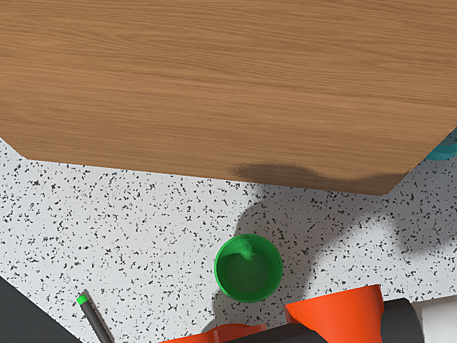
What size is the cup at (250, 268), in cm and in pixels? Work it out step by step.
Physical size ≈ 8.7 cm
Opposite edges: (214, 268), (283, 268)
Apparent size = 283 − 214 = 69 px
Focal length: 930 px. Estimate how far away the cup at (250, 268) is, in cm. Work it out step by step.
Distance = focal length × physical size / apparent size = 930 × 8.7 / 69 = 117.3 cm
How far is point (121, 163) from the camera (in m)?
1.23
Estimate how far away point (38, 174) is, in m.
1.27
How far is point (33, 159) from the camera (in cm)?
127.5
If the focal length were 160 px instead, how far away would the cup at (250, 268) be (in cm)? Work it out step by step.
Distance = focal length × physical size / apparent size = 160 × 8.7 / 69 = 20.2 cm
